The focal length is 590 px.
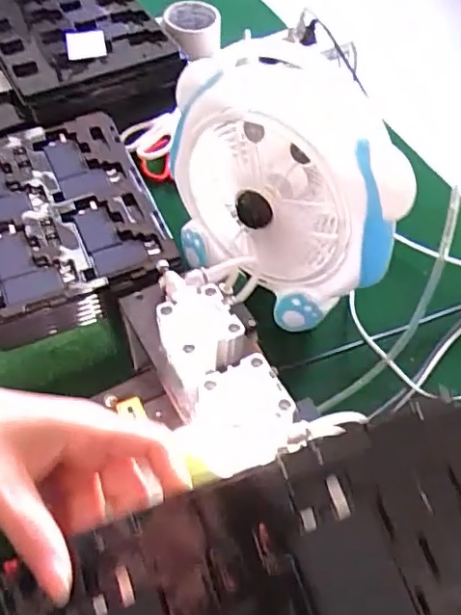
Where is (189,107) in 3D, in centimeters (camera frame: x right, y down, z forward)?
(-3.9, -19.1, 56.6)

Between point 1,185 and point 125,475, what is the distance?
0.537 metres

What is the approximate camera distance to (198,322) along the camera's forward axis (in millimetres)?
400

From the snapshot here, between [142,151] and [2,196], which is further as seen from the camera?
[142,151]

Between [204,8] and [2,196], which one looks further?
[204,8]

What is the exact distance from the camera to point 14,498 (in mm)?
259

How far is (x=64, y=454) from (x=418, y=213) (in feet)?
2.361

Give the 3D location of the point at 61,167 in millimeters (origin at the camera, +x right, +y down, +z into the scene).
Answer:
(-209, -173, 731)

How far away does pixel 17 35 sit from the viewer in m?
0.855

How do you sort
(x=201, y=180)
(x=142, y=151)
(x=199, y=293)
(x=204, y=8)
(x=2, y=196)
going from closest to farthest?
(x=199, y=293), (x=201, y=180), (x=2, y=196), (x=142, y=151), (x=204, y=8)

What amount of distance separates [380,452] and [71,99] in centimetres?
69.3

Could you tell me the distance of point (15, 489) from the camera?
26.0 centimetres

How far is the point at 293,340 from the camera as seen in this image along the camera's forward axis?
2.436 ft

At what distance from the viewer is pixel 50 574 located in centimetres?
25.1

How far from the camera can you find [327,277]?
59.9 centimetres

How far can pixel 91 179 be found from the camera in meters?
0.719

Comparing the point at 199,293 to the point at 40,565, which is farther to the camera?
the point at 199,293

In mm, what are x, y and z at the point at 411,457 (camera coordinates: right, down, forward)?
(78, 65, 252)

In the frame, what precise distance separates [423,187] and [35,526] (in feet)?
2.474

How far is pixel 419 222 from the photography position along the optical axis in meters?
0.875

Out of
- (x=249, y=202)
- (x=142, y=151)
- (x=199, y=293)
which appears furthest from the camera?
(x=142, y=151)

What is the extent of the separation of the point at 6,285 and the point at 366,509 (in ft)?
1.606

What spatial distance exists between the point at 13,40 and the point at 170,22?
22.6cm
